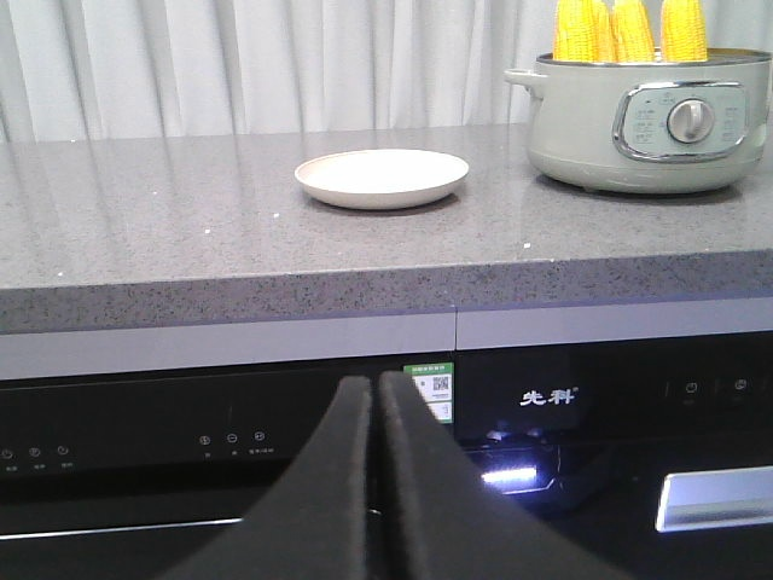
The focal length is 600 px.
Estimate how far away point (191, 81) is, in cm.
102.3
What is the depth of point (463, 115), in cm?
107.4
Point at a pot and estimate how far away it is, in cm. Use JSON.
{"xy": [634, 127], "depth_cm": 57.2}
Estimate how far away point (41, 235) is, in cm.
59.1
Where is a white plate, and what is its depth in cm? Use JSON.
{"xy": [371, 178], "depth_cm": 71.8}
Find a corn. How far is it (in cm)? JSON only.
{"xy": [683, 23], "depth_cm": 67.7}
